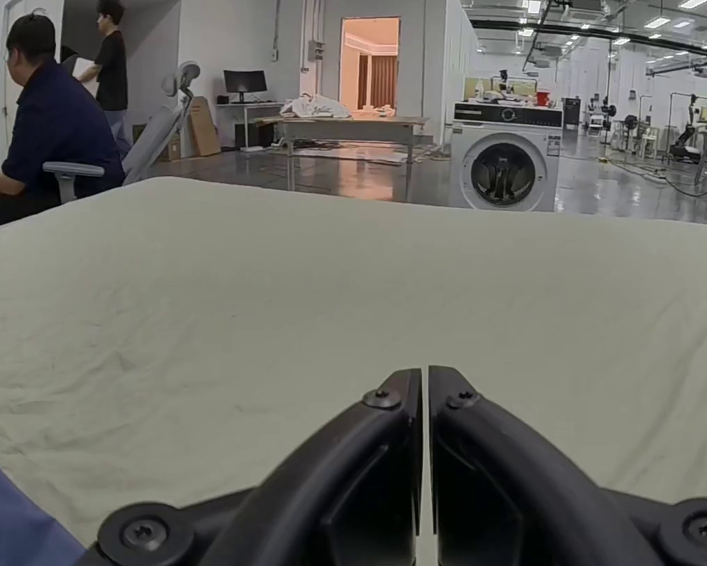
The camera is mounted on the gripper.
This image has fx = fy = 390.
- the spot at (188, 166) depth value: 4.84 metres.
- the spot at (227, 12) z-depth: 5.13 metres.
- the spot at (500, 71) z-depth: 6.39 metres.
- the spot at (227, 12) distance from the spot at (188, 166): 2.70 metres.
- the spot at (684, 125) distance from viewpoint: 5.22 metres.
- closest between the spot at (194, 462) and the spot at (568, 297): The spot at (194, 462).
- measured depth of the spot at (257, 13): 5.66 metres.
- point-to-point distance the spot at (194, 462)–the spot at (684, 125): 8.60 metres.
